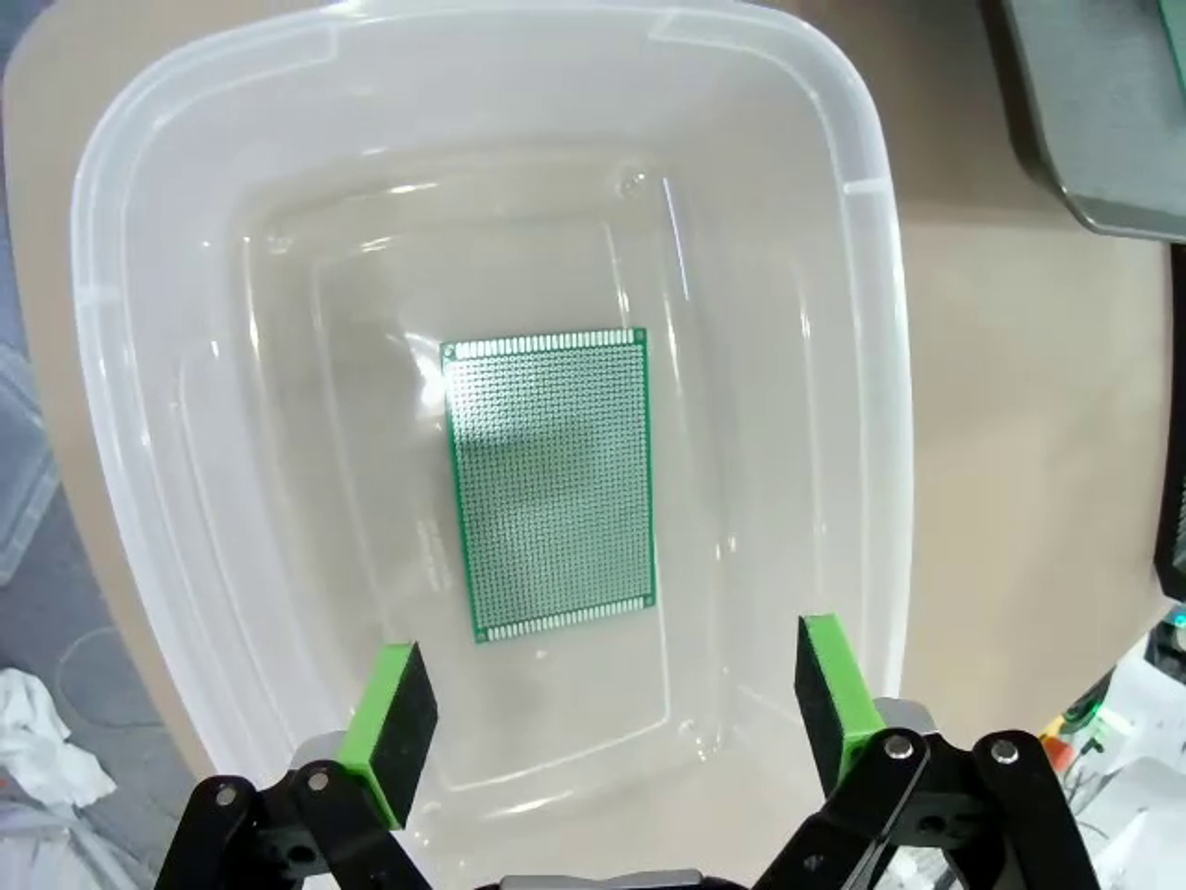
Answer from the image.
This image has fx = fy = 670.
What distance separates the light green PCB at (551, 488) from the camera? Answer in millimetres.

267

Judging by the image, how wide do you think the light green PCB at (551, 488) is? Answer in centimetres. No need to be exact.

8

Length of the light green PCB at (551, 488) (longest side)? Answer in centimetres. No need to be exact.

12

